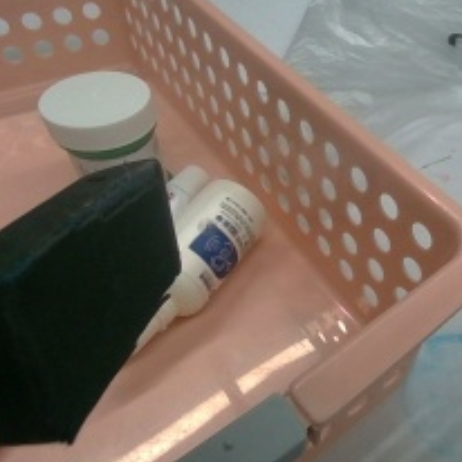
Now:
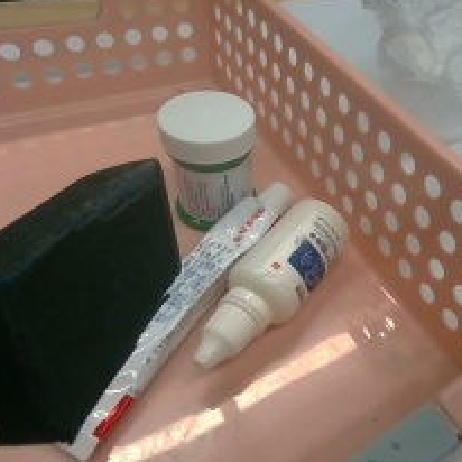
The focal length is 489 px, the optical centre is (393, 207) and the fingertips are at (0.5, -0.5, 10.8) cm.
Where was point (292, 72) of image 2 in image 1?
[195, 46]
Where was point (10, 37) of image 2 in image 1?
out of view
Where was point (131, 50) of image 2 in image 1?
[32, 36]
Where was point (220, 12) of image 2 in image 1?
out of view
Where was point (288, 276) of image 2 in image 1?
[189, 264]
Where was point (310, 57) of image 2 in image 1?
[207, 27]
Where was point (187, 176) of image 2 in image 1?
[83, 165]
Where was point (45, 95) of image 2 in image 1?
out of view
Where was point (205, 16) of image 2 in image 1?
out of view
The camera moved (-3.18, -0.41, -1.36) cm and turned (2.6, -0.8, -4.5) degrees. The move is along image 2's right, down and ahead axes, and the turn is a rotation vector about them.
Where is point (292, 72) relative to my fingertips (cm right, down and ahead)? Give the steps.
Same point in image 1: (195, 46)
Lens distortion: small
With the camera's turn undone = (195, 46) rotated by (-2.6, 0.8, 4.5) degrees = (218, 57)
Parallax in x = 218 - 292 = -74 px
Pixels from centre = 218 - 393 = -175 px
Depth = (focal length * move right - pixels from centre * move ahead) / parallax = (489 * (-3.18) - (-175) * (-1.36)) / (-74) = (-1555.02 - 238) / (-74) = -1793.02 / (-74) = 24.2 cm
Right of the camera = (x - centre x) * depth / focal length = (292 - 393) * 24.2 / 489 = -5.0 cm
Down from the camera = (y - centre y) * depth / focal length = (72 - 207) * 24.2 / 489 = -6.7 cm
From the fingertips = (right, down, depth) - fingertips = (-5.0, -6.7, 24.2) - (0.5, -0.5, 10.8) = (-5.5, -6.2, 13.4) cm
Would the fingertips close on that exact spot? no
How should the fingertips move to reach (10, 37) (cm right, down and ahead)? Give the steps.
Same point in image 1: out of view, so can't triangulate
Depth by eye ~ 24.7 cm
Right of the camera ~ -19.6 cm
Down from the camera ~ -8.7 cm
From the fingertips = (right, down, depth) - fingertips = (-19.6, -8.7, 24.7) - (0.5, -0.5, 10.8) = (-20.1, -8.2, 13.9) cm
Would the fingertips close on that exact spot? no
